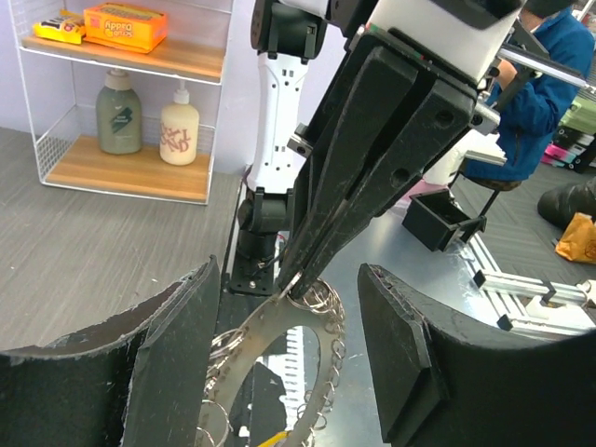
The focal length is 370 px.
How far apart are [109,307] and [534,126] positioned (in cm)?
147.5

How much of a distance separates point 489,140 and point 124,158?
1.21 meters

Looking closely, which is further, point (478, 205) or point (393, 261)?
point (478, 205)

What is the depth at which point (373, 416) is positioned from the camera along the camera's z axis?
47.7 cm

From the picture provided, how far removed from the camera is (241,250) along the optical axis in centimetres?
62.7

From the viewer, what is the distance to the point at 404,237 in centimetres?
82.3

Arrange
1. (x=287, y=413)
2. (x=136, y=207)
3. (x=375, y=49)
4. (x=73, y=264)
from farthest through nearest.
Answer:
(x=136, y=207) > (x=73, y=264) > (x=287, y=413) > (x=375, y=49)

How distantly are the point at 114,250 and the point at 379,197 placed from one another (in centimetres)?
53.7

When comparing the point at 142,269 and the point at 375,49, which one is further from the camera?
the point at 142,269

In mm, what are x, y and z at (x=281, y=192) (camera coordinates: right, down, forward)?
(-26, -50, 553)

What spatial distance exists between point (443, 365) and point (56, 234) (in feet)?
2.18

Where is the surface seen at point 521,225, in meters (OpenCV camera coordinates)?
(1.726, 0.002, 2.814)

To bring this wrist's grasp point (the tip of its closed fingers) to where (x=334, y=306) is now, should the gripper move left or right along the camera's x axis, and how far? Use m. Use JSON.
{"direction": "right", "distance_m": 0.024}

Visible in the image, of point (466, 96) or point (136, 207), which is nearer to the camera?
point (466, 96)

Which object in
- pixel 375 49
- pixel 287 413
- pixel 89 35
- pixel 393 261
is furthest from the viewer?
pixel 393 261

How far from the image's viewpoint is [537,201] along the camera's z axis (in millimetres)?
3278

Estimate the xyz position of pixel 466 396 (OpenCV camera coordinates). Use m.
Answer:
(0.029, 0.030, 0.064)

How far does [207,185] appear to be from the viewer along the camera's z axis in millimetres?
764

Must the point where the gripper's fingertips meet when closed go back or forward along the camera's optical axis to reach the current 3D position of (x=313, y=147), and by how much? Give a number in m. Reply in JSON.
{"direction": "forward", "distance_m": 0.063}

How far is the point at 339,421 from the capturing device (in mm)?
462

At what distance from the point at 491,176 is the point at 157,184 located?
1365mm

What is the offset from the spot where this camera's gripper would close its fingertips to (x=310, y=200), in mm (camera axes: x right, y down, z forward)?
(9, -31, 42)

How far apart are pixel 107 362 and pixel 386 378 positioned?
0.08 meters

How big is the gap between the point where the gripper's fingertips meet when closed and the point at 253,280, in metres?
0.46

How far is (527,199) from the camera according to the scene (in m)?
3.27

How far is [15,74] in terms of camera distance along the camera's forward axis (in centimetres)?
73.7

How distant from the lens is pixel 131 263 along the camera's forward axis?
57.9 cm
